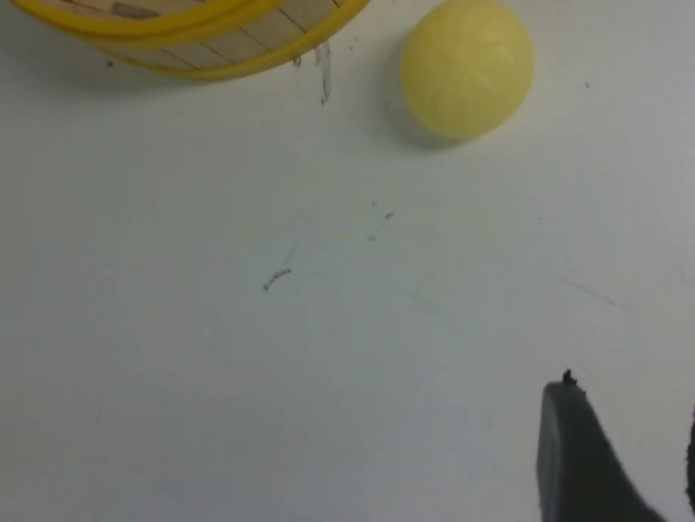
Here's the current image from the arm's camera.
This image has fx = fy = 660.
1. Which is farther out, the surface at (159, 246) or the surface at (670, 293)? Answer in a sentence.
The surface at (159, 246) is further.
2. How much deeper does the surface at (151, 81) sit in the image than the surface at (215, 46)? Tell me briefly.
0.056 metres.
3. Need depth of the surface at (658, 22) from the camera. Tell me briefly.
About 0.276 metres from the camera.
